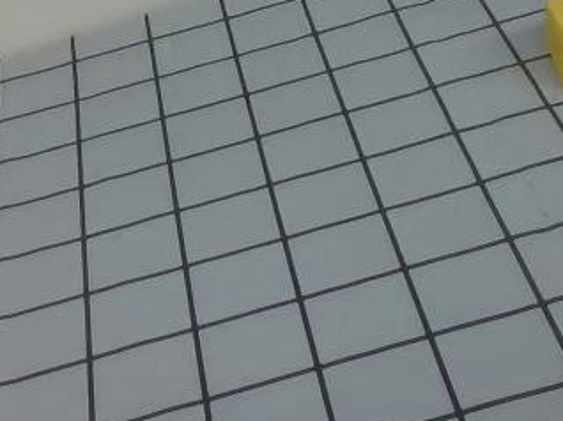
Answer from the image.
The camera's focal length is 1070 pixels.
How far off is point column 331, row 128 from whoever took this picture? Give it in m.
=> 0.611 m
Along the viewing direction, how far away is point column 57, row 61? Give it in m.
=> 0.729 m
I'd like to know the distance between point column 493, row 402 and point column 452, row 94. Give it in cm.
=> 21.8 cm
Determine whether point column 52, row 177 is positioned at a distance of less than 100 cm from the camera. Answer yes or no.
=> Yes
